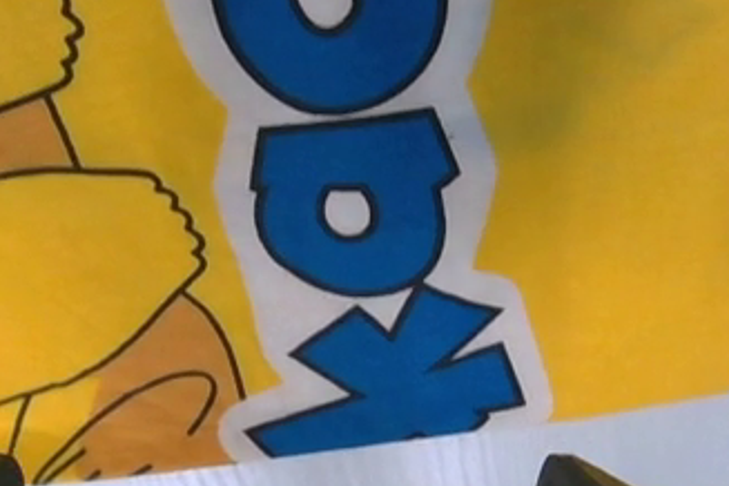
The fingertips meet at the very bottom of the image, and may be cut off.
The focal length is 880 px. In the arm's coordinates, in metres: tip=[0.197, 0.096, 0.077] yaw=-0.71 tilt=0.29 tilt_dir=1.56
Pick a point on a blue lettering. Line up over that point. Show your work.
Blue lettering: pixel (411, 384)
Spot straight below the gripper: (334, 264)
Error right in the picture ≈ 0.020 m
Error up in the picture ≈ -0.034 m
Picture right, in the arm's axes = (cos(yaw), sin(yaw)) = (cos(-0.71), sin(-0.71)) = (0.758, -0.652)
Picture up, in the arm's axes = (-sin(yaw), cos(yaw)) = (0.652, 0.758)
Move = error right × picture right + error up × picture up = 0.020 × (0.758, -0.652) + (-0.034) × (0.652, 0.758) = (-0.007, -0.039) m
Goal = tip + move = (0.197, 0.096) + (-0.007, -0.039) = (0.190, 0.057) m
Distance to move = √((-0.007)² + (-0.039)²) = 0.040 m
Lined up before moving (within 0.02 m)? 0.040 ≥ 0.02, so no
